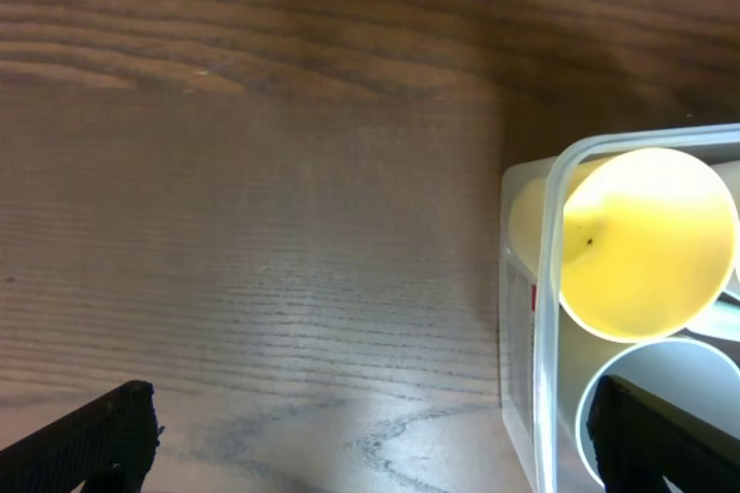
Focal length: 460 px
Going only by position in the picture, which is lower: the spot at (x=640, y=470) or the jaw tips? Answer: the spot at (x=640, y=470)
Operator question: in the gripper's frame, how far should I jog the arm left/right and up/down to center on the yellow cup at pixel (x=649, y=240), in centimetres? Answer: right by 13.5, down by 2.2
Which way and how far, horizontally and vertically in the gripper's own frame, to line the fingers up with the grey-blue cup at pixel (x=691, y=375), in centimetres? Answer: right by 15.6, down by 8.0
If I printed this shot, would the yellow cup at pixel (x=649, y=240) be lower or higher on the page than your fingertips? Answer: higher
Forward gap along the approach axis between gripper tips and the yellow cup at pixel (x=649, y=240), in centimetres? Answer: 12.2
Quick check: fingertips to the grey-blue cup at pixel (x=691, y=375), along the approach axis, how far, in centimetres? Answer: 9.5
